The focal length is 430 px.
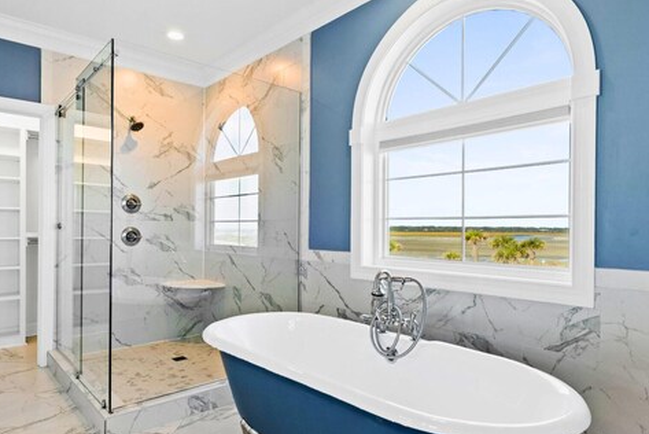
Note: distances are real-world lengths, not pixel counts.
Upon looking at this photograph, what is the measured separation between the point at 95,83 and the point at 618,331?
3089mm

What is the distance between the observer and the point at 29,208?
3.94 metres

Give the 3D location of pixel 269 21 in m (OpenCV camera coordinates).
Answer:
(-0.40, -1.40, 3.11)

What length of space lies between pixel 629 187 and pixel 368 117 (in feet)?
4.58

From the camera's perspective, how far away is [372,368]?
6.91 feet

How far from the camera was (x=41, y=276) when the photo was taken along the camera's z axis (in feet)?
10.6

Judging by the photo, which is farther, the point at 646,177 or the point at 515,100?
the point at 515,100

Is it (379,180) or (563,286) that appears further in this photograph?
(379,180)

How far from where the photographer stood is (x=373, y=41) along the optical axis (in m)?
2.63

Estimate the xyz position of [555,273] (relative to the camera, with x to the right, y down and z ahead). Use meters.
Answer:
(1.02, 0.26, 2.00)

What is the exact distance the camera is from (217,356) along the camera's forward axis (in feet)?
9.97

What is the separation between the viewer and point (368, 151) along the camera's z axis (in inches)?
106

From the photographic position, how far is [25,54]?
121 inches

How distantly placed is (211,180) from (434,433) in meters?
2.39

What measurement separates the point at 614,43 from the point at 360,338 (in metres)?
1.65

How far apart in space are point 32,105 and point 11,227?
1417 millimetres

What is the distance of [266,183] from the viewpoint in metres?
3.09

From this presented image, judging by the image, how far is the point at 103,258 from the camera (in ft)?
8.80

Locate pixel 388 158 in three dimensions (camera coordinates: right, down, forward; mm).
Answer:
(392, -358, 2712)

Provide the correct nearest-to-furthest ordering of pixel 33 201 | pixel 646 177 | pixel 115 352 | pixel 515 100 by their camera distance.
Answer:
1. pixel 646 177
2. pixel 515 100
3. pixel 115 352
4. pixel 33 201

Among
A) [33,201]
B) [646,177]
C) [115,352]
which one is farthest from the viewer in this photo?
[33,201]

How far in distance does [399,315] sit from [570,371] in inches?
27.8

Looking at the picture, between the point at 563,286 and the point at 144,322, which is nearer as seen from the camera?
the point at 563,286
